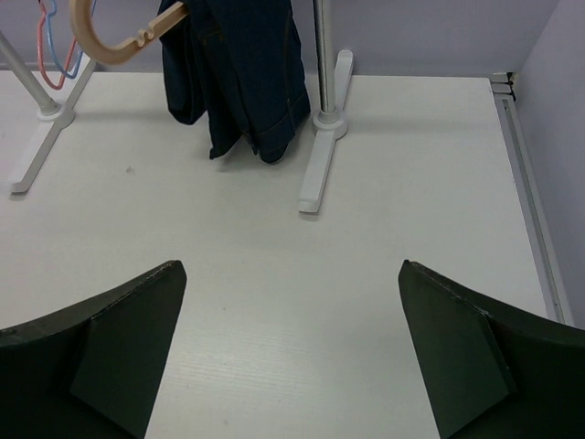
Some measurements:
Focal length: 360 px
if the hand moves 420mm straight ahead, does it still fall short of the hook at 108,55
True or false? -> false
State the lateral offset of the hook at 108,55 with respect to the gripper tips. -> I'd say 155mm to the left.
